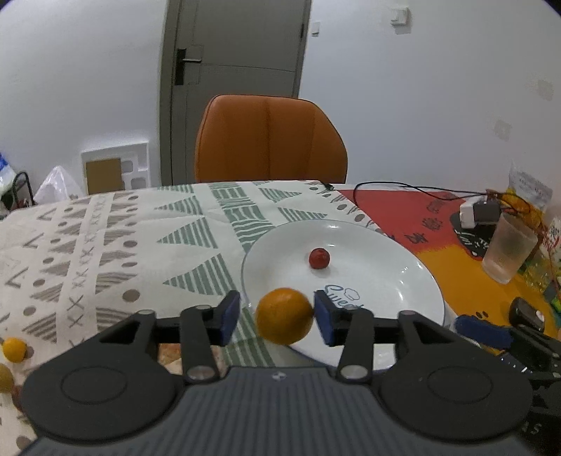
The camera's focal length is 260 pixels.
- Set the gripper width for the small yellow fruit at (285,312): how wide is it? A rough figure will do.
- 3 cm
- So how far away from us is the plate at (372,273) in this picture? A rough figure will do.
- 30 cm
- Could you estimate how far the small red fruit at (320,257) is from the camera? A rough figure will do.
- 29 cm
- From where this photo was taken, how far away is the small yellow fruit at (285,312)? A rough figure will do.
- 13 cm
